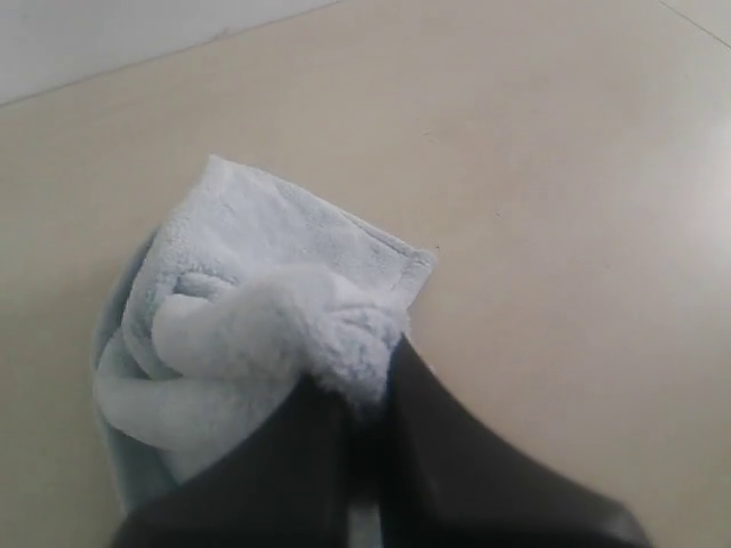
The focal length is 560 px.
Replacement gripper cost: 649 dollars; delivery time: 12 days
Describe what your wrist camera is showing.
A pale, soft cloth is bunched up between the dark, blurry jaws of my gripper, with part of it spread out behind them. It is over a plain, light tan surface, with a whitish area beyond its edge at the top left. There is a bright patch of glare at the right side.

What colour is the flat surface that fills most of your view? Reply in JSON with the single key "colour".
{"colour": "tan"}

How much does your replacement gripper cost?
The replacement gripper costs 649 dollars.

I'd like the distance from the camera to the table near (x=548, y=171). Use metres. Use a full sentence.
In this image, the depth of the table near (x=548, y=171) is roughly 0.564 metres.

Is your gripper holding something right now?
Yes, it is.

